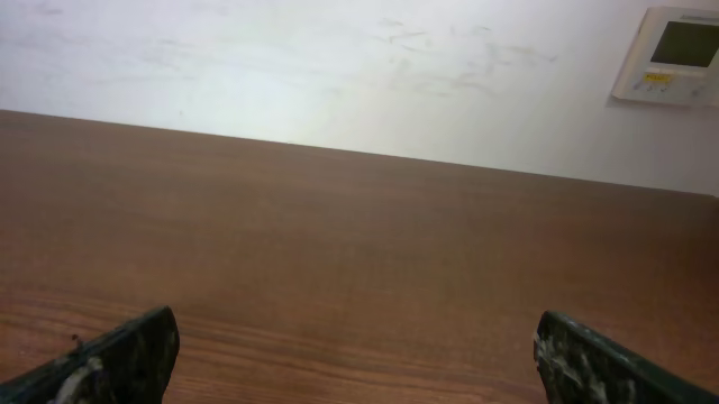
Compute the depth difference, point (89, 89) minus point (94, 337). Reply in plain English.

The difference in camera distance, point (89, 89) minus point (94, 337), is 337 millimeters.

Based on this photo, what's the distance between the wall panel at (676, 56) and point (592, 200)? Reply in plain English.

The actual distance between the wall panel at (676, 56) and point (592, 200) is close to 225 millimeters.

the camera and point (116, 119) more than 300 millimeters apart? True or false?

True

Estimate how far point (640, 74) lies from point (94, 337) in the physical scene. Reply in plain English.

Between point (94, 337) and point (640, 74), the distance is 718 millimeters.

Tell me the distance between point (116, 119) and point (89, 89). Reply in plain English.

Straight-line distance, point (116, 119) to point (89, 89): 60 millimeters.

